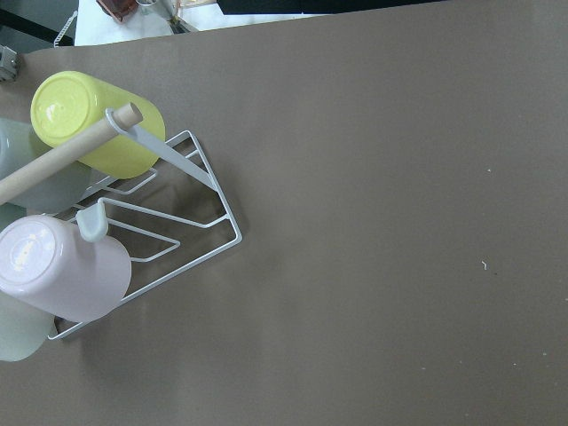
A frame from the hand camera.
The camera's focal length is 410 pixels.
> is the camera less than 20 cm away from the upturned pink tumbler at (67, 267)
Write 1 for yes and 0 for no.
0
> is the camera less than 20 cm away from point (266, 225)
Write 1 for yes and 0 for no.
0
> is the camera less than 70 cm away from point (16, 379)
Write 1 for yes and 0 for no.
1
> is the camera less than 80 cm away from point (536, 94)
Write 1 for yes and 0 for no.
1
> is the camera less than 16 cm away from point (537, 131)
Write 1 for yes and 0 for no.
0
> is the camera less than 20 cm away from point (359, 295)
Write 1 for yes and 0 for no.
0
